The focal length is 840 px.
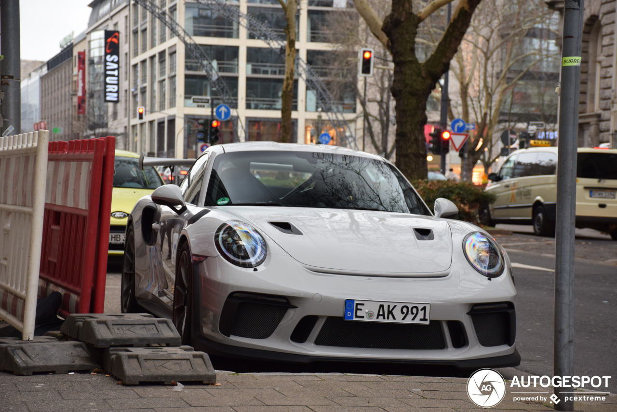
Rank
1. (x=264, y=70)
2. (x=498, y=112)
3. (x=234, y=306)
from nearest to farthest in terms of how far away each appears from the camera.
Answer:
1. (x=234, y=306)
2. (x=498, y=112)
3. (x=264, y=70)

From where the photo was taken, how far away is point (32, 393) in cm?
340

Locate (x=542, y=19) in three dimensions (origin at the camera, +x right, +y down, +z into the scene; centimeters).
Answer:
(1019, -814, 3638)

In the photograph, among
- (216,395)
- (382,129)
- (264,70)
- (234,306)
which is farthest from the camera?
(264,70)

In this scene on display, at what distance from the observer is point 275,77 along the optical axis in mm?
72250

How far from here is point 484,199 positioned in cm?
1844

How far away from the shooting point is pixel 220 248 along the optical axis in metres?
4.34

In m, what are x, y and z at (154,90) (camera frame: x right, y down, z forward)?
(-14.50, -10.87, 78.62)

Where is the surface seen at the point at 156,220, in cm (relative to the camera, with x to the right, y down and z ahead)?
(-108, 10, 594)

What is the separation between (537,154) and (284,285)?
16.0 metres

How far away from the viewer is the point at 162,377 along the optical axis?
11.8 ft

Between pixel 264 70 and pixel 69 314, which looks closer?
pixel 69 314

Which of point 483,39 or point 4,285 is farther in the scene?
point 483,39

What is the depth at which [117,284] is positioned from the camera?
9102mm

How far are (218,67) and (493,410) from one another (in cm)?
6948

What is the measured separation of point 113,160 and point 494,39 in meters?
37.1

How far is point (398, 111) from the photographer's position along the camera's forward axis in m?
18.6

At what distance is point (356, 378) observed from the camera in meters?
4.03

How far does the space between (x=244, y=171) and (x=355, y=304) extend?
1.67 meters

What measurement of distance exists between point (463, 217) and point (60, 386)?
601 inches

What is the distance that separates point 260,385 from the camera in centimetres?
378

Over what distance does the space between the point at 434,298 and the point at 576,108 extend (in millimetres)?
1185

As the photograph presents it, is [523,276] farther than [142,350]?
Yes
